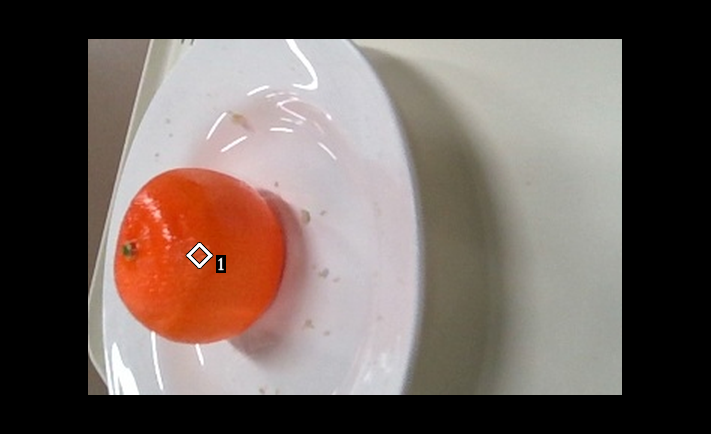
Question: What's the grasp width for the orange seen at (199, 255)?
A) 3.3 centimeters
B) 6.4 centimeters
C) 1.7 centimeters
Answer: B) 6.4 centimeters

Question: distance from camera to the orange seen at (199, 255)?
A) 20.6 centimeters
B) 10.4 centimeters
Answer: A) 20.6 centimeters

